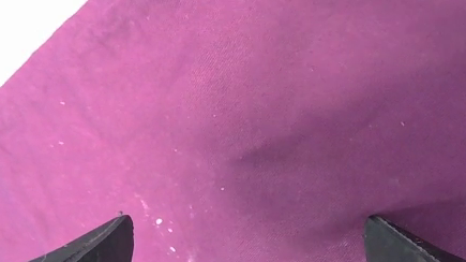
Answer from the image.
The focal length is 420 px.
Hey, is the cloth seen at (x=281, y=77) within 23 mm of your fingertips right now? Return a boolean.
False

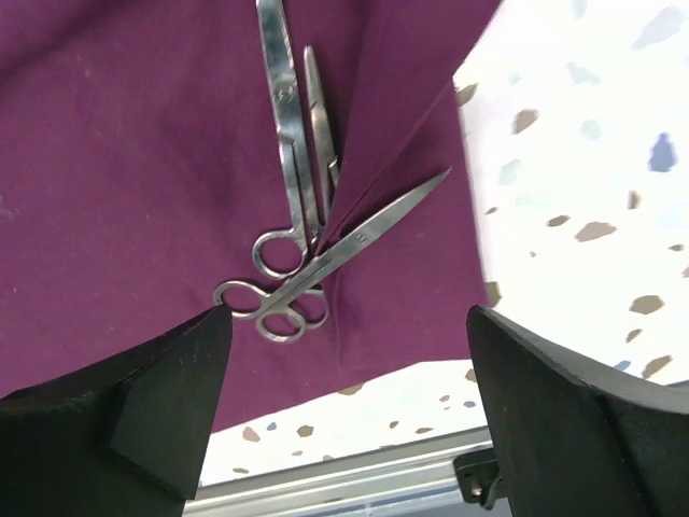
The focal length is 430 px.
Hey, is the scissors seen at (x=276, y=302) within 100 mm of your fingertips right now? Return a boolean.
True

